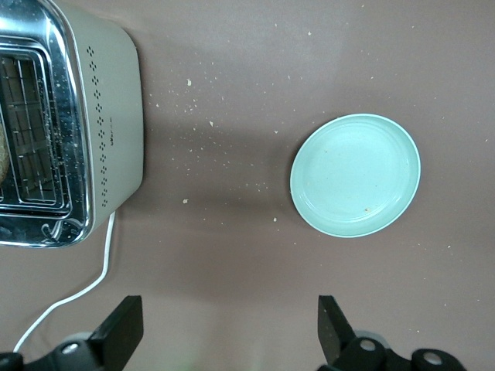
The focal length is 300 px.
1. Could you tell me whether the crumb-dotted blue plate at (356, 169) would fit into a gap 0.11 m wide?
no
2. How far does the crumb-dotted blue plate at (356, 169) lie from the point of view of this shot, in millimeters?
473 mm
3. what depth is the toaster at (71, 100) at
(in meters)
0.265 m
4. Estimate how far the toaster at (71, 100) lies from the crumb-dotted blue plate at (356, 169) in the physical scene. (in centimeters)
39.2 cm
